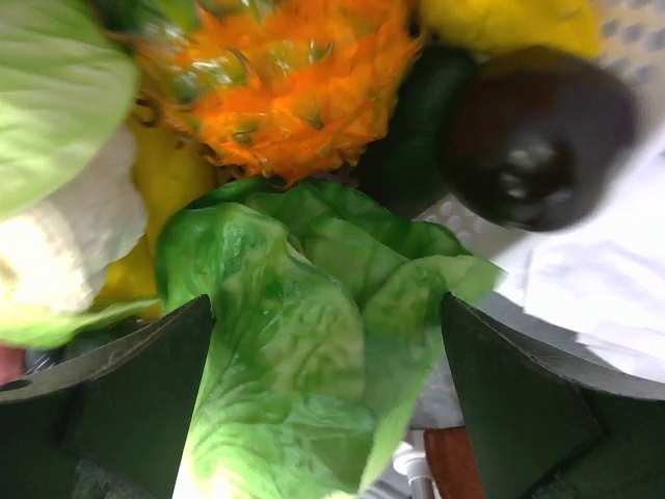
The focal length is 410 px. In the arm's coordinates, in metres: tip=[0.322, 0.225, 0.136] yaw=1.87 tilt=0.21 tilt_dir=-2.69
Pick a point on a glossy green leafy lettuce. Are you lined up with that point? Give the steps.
Glossy green leafy lettuce: pixel (291, 363)
Where the gripper would land: (325, 307)
Gap right in the picture: about -0.009 m
Gap up in the picture: about 0.006 m (measured in the arm's xy plane; from this camera angle, the point appears below the landing spot)
Picture right, in the arm's axes = (cos(yaw), sin(yaw)) = (cos(1.87), sin(1.87)) = (-0.295, 0.956)
Picture up, in the arm's axes = (-sin(yaw), cos(yaw)) = (-0.956, -0.295)
Move = gap right * picture right + gap up * picture up = -0.009 * (-0.295, 0.956) + 0.006 * (-0.956, -0.295) = (-0.003, -0.010) m
Target = tip + move = (0.322, 0.225) + (-0.003, -0.010) = (0.319, 0.215) m
Length of the move = sqrt((-0.003)^2 + (-0.010)^2) = 0.010 m
Lined up (within 0.02 m)? 0.010 < 0.02, so yes
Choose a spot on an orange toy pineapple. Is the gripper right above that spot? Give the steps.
Orange toy pineapple: pixel (281, 82)
Where the gripper would land: (325, 307)
Gap right in the picture: about -0.012 m
Gap up in the picture: about 0.075 m
Picture right, in the arm's axes = (cos(yaw), sin(yaw)) = (cos(1.87), sin(1.87)) = (-0.295, 0.956)
Picture up, in the arm's axes = (-sin(yaw), cos(yaw)) = (-0.956, -0.295)
Move = gap right * picture right + gap up * picture up = -0.012 * (-0.295, 0.956) + 0.075 * (-0.956, -0.295) = (-0.068, -0.034) m
Target = tip + move = (0.322, 0.225) + (-0.068, -0.034) = (0.254, 0.191) m
Length of the move = sqrt((-0.068)^2 + (-0.034)^2) = 0.076 m
Lined up (within 0.02 m)? 0.076 >= 0.02, so no
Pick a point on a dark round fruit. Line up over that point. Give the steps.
Dark round fruit: pixel (534, 135)
Where the gripper would land: (325, 307)
Gap right in the picture: about 0.067 m
Gap up in the picture: about 0.058 m
Picture right, in the arm's axes = (cos(yaw), sin(yaw)) = (cos(1.87), sin(1.87)) = (-0.295, 0.956)
Picture up, in the arm's axes = (-sin(yaw), cos(yaw)) = (-0.956, -0.295)
Move = gap right * picture right + gap up * picture up = 0.067 * (-0.295, 0.956) + 0.058 * (-0.956, -0.295) = (-0.075, 0.047) m
Target = tip + move = (0.322, 0.225) + (-0.075, 0.047) = (0.247, 0.272) m
Length of the move = sqrt((-0.075)^2 + 0.047^2) = 0.089 m
Already lined up (within 0.02 m)? 0.089 >= 0.02, so no
